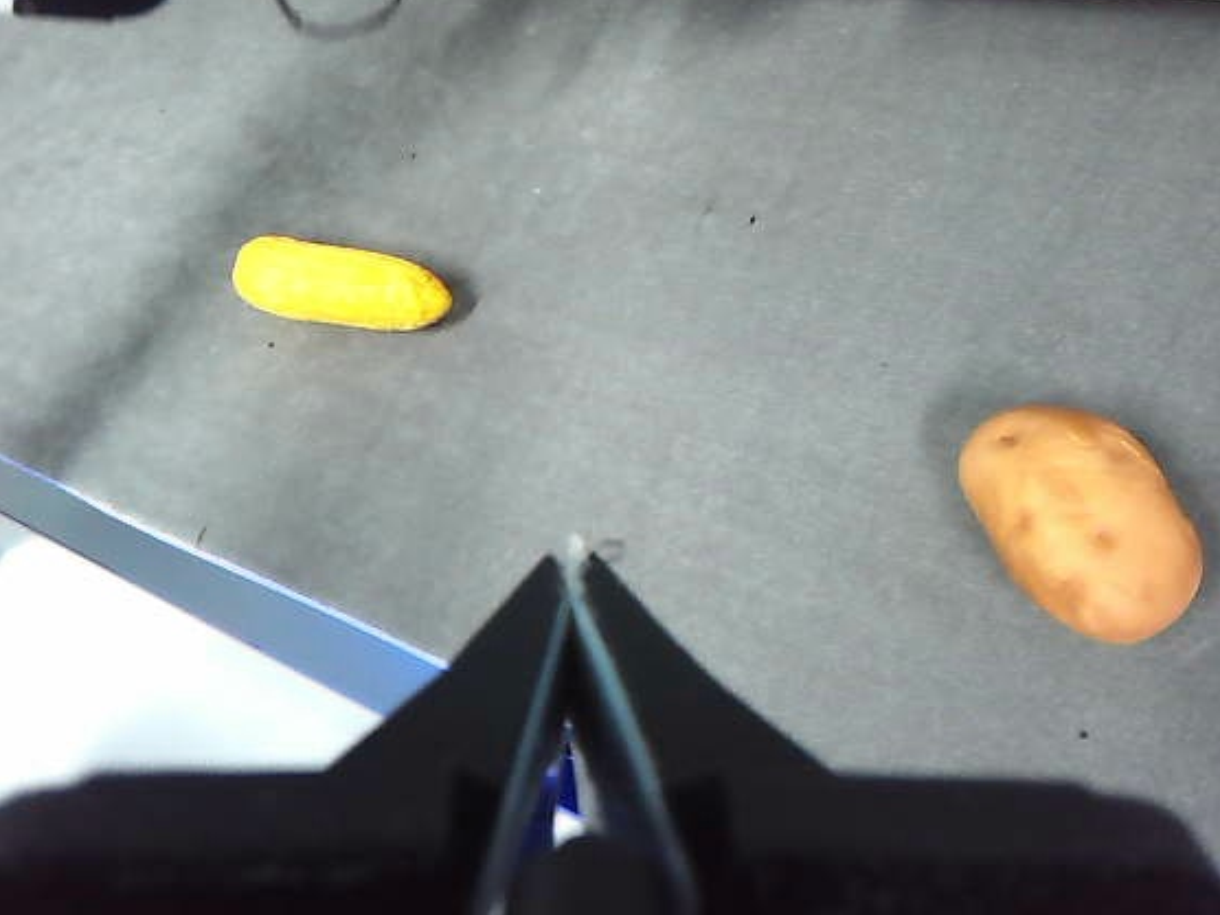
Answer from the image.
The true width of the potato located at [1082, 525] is 6.2 cm.
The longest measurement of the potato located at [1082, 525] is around 9.0 cm.
